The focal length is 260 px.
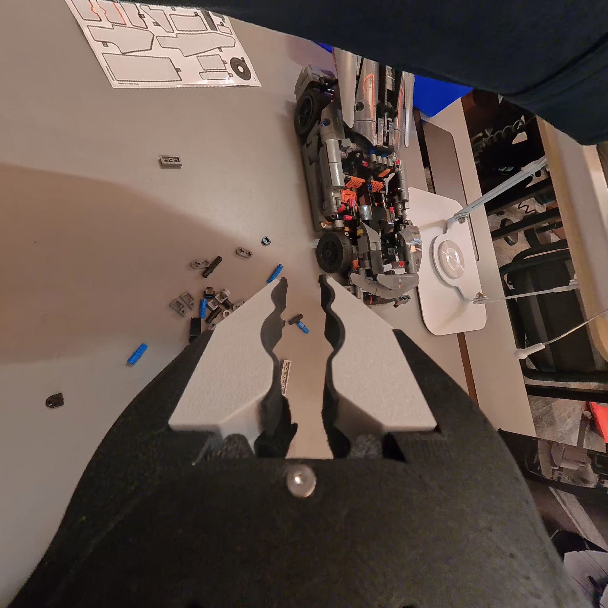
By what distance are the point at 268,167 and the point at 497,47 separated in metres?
0.214

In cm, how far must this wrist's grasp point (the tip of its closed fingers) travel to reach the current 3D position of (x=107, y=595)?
13.2

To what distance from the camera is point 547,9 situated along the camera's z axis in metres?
0.087

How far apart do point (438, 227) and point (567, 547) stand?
1.393 feet

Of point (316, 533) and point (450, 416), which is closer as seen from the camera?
point (316, 533)

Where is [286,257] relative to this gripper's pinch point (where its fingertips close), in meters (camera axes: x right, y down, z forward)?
(-0.019, -0.034, 0.114)

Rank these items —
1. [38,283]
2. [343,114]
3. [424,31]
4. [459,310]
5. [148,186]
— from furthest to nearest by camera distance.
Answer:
[459,310] > [343,114] > [148,186] > [38,283] > [424,31]

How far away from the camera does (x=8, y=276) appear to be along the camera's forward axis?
0.537 feet

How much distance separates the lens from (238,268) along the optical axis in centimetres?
24.0

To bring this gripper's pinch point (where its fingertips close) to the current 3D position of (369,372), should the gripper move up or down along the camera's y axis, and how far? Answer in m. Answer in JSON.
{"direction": "down", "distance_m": 0.036}

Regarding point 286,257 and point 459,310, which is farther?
point 459,310

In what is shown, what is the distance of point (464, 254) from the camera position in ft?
1.404

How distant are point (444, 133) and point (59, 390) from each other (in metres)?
0.645

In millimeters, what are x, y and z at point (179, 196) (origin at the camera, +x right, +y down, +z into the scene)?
(-109, -95, 225)

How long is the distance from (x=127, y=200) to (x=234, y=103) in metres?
0.159

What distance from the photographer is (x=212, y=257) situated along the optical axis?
0.753 feet

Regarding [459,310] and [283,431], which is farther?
[459,310]

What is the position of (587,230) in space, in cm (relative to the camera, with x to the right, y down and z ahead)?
(26.5, -6.9, 23.8)

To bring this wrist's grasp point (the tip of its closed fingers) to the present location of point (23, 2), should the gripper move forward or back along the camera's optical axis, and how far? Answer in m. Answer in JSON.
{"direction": "forward", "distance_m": 0.039}

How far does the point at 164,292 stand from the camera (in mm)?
206

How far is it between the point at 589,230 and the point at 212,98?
384mm

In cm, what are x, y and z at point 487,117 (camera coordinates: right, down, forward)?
(131.9, -134.7, 183.7)

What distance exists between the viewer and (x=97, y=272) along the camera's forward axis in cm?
18.7

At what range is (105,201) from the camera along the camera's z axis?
0.197m

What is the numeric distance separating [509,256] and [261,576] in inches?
110.45

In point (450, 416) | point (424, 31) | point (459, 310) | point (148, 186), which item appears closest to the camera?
point (450, 416)

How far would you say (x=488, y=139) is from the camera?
5.066ft
